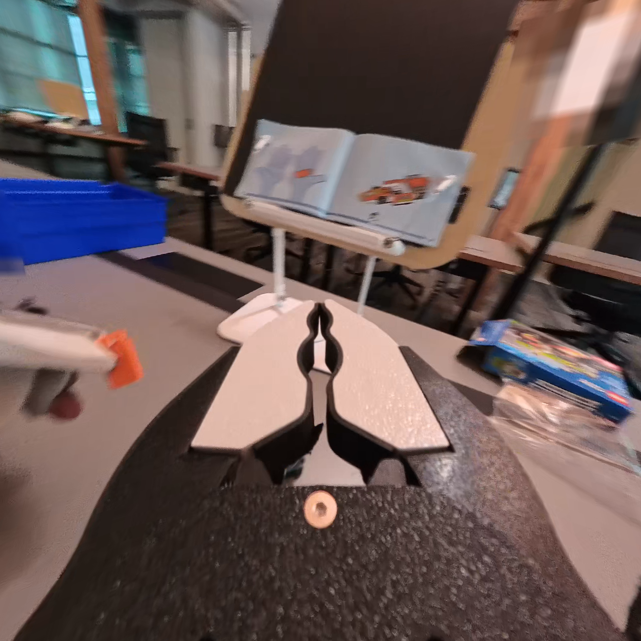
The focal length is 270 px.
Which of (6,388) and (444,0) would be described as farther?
(444,0)

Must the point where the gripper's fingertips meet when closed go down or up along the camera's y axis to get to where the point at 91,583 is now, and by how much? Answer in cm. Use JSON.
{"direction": "down", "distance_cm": 5.1}

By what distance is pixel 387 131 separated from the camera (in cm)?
30.6

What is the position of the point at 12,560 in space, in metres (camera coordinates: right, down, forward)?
(-0.185, 0.144, 0.161)

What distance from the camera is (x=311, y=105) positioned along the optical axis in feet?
1.103

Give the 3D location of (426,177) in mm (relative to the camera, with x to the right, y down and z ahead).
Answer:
(116, -156, 294)

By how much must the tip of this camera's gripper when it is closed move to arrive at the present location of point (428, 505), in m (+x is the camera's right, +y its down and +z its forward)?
(0.020, 0.043, -0.094)

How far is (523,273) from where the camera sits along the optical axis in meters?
1.212

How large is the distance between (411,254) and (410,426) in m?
0.268

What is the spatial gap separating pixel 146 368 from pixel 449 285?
10.428 ft

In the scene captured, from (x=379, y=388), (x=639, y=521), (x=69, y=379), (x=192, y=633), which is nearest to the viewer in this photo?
(x=192, y=633)

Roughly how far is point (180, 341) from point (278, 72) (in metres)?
0.377

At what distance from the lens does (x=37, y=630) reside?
4.0 cm

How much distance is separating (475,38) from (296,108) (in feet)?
0.666

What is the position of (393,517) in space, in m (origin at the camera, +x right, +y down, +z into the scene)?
(0.013, 0.035, 0.048)

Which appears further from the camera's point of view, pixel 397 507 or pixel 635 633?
pixel 635 633

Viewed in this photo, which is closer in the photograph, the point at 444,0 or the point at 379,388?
the point at 379,388

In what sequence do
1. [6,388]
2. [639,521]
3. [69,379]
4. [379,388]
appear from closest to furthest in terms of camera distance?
[379,388]
[6,388]
[69,379]
[639,521]

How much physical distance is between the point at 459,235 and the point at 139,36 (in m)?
6.708

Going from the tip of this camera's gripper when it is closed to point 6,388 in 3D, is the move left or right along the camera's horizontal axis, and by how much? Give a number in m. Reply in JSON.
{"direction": "left", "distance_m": 0.153}

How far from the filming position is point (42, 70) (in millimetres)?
4421

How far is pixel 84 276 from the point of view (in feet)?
1.517

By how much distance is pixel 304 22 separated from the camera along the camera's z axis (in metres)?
0.341

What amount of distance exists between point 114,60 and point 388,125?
268.50 inches

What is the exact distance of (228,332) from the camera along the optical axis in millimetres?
387

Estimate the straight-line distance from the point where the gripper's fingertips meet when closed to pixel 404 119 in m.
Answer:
0.284

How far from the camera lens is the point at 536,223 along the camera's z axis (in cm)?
450.0
